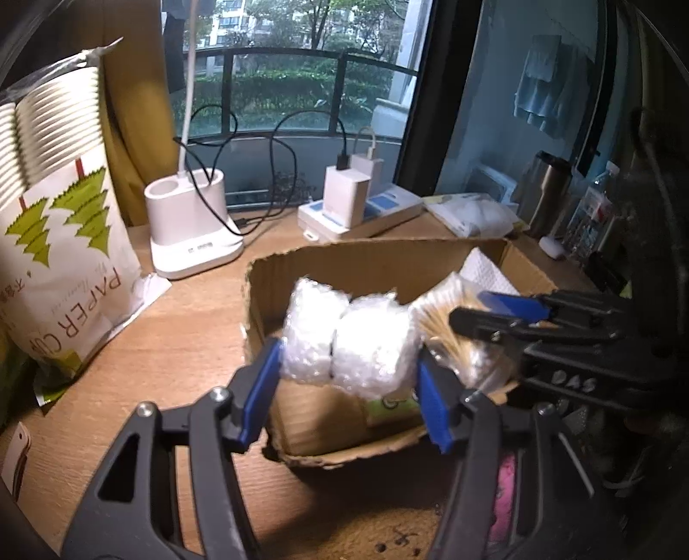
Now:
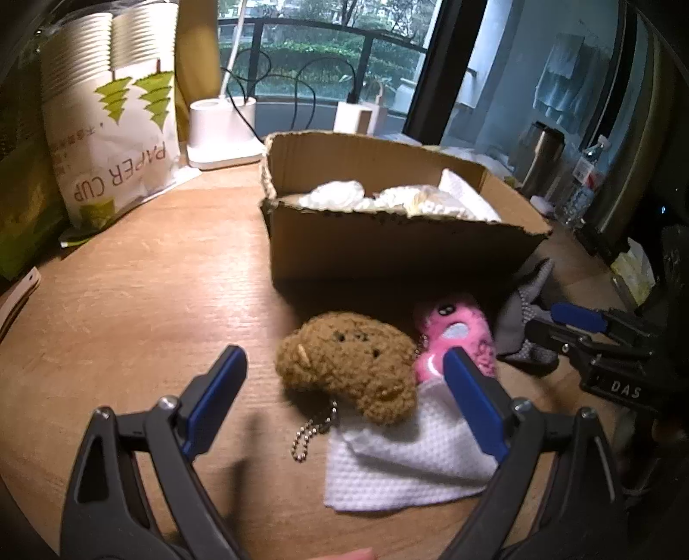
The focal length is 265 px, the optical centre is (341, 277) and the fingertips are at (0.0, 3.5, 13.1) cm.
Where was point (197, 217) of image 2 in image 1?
[176, 367]
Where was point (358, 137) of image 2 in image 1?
[364, 243]
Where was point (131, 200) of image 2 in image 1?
[96, 341]
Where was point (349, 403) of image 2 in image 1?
out of view
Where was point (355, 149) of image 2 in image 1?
[359, 258]
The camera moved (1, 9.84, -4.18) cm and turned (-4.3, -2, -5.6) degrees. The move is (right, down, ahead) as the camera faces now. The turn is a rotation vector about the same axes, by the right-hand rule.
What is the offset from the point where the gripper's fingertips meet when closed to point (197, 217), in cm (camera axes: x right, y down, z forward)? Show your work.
In image 1: (176, 367)
Lens distortion: too large to triangulate
Depth: about 21.1 cm
Right of the camera: about -13.2 cm
Down from the camera: about -5.5 cm
Offset = (right, down, depth) - fingertips = (-13.2, -5.5, 21.1) - (0.0, 3.5, 13.1) = (-13.2, -9.0, 8.0) cm
Between the fingers? no
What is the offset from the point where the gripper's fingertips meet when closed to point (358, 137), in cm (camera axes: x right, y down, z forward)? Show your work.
In image 1: (364, 243)
Lens distortion: too large to triangulate
Depth: about 23.0 cm
Right of the camera: about 1.6 cm
Down from the camera: about -13.6 cm
Offset = (right, down, depth) - fingertips = (1.6, -13.6, 23.0) - (0.0, 3.5, 13.1) = (1.6, -17.1, 9.9) cm
Between the fingers? no
